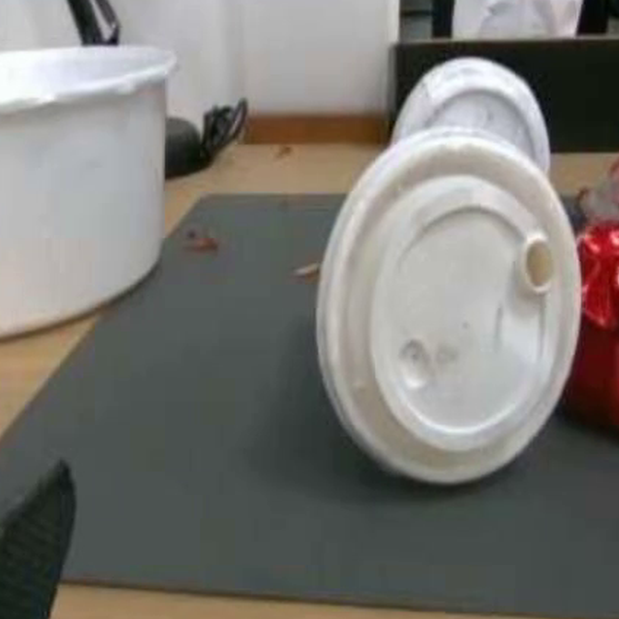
Judging by the image, how wide do you think the white lid located at <448, 275> is? Reply in plain English.
=> The span of the white lid located at <448, 275> from edge to edge is 8.6 cm.
From the camera, how far is the white lid located at <448, 275>? Reply in plain English.
=> From where the picture was taken, the white lid located at <448, 275> is about 22.2 cm away.
